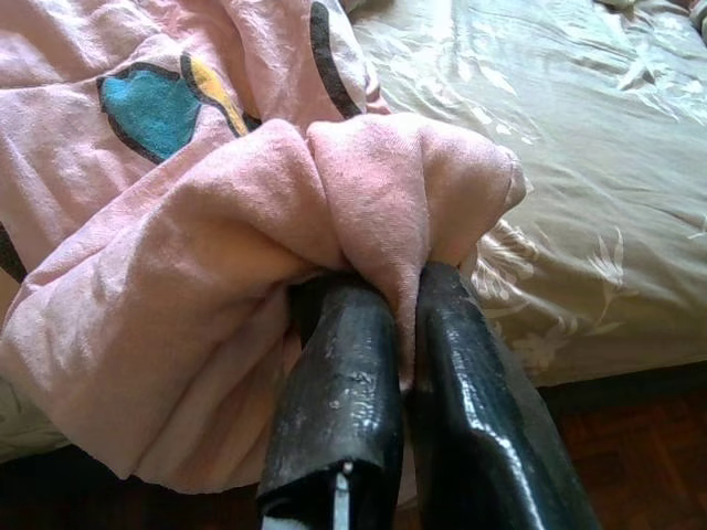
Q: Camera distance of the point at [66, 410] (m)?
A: 0.095 meters or so.
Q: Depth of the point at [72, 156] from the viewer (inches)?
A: That's 6.9 inches.
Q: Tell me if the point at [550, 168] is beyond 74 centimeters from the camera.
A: no
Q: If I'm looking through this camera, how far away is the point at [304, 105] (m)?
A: Roughly 0.204 meters.
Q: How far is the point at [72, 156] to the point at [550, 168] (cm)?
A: approx 39.0 centimeters
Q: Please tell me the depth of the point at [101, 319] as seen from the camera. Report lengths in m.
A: 0.094 meters or so.
